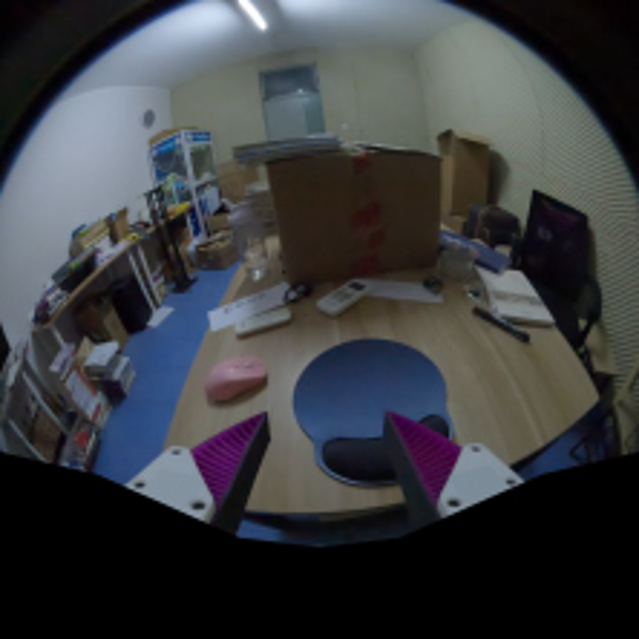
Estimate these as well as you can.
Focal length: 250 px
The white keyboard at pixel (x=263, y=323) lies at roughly 50 centimetres from the camera.
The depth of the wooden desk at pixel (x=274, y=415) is 34 centimetres.
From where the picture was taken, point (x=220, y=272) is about 259 centimetres away.
